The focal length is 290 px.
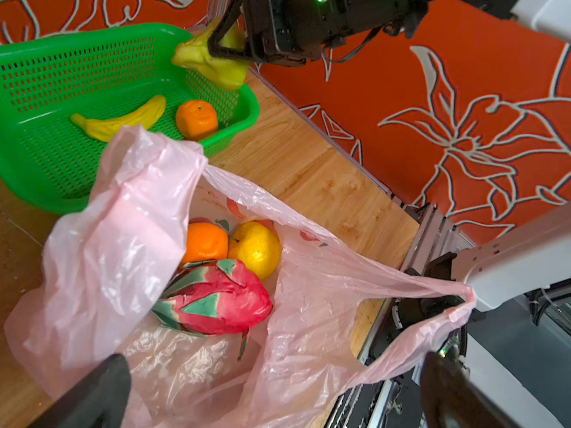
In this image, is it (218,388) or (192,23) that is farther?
(192,23)

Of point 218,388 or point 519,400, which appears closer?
point 218,388

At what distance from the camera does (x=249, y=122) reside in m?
0.489

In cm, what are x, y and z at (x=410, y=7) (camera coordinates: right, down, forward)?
(10.2, -16.0, 24.2)

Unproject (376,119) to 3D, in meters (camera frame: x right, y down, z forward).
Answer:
(0.212, -0.210, 0.692)

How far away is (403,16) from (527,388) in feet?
2.118

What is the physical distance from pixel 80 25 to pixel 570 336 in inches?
46.94

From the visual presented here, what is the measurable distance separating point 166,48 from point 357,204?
485 millimetres

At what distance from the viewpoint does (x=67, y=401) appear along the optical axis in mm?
71

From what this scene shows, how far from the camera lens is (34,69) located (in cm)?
40.5

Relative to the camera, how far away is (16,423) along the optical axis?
282 mm

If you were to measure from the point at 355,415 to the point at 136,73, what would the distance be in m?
0.647

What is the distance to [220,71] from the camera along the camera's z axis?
33.3 centimetres

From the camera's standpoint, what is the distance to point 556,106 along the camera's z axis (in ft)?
1.699

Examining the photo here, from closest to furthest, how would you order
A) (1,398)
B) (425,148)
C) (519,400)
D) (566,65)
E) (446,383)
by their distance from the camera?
(446,383)
(1,398)
(566,65)
(519,400)
(425,148)

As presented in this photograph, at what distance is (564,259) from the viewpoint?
0.321 m

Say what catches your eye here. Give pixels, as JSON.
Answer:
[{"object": "plastic bag", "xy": [129, 238]}]

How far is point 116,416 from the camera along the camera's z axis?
0.289 feet
